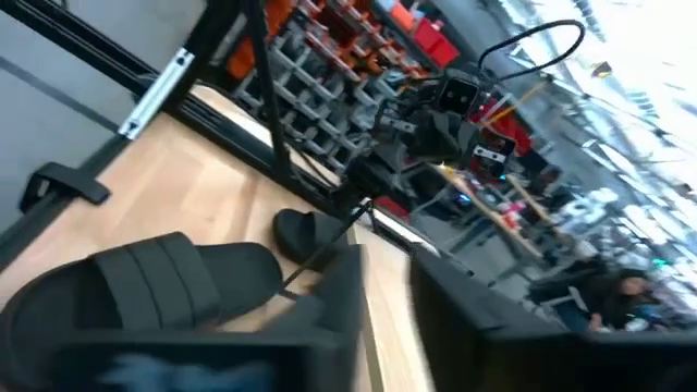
- If I'm looking through this camera, how far away is the point at (263, 144), in feet? Round it. Return JSON.
- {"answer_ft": 2}
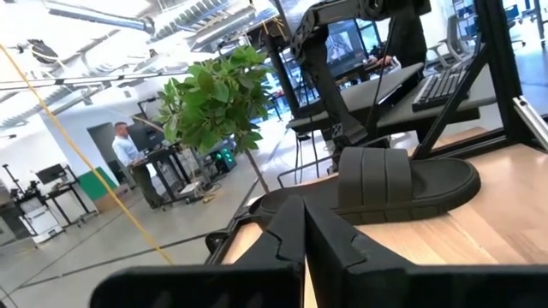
- If I'm looking through this camera, how far away is the point at (73, 186), in feet? Round it. Return JSON.
- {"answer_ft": 16}
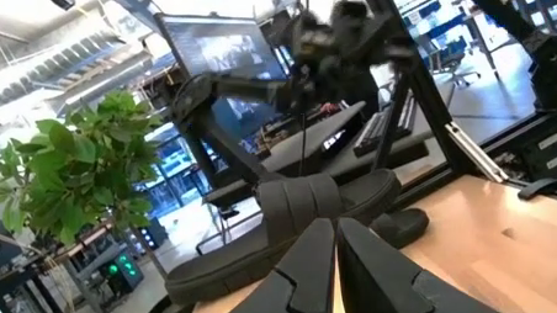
- If I'm looking through this camera, how far away is the point at (137, 113), in feet? Round it. Return JSON.
- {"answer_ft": 2}
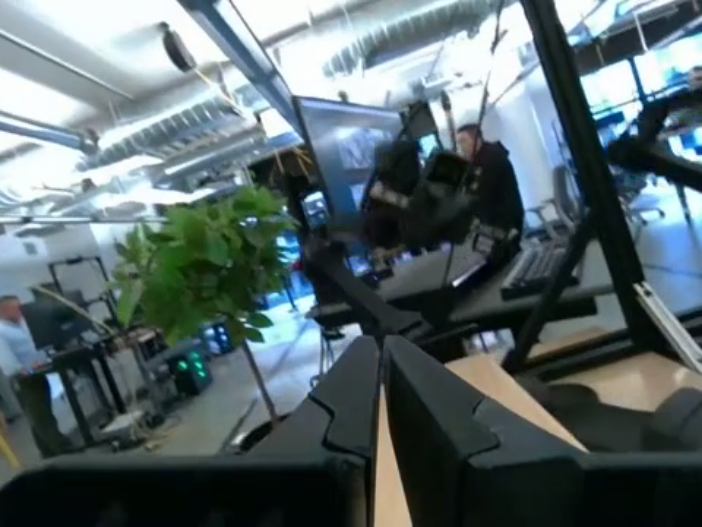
- If I'm looking through this camera, how far away is the point at (123, 56), in feet? Round it. Return JSON.
- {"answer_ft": 12}
